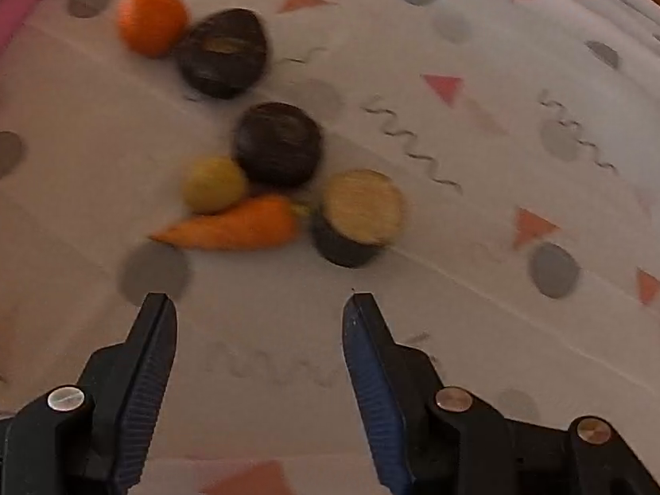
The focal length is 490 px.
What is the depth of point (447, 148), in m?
0.243
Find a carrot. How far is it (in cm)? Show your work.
Pixel: (266, 221)
Endpoints: (173, 245), (298, 213)
Size in pixels = sqrt((298 - 173)^2 + (245 - 213)^2) = 129 px
Real size: about 5.4 cm
Distance = focal length * real size / size in pixels = 490 * 5.4 / 129 = 20.5 cm
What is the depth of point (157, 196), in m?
0.217
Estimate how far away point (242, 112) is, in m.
0.246
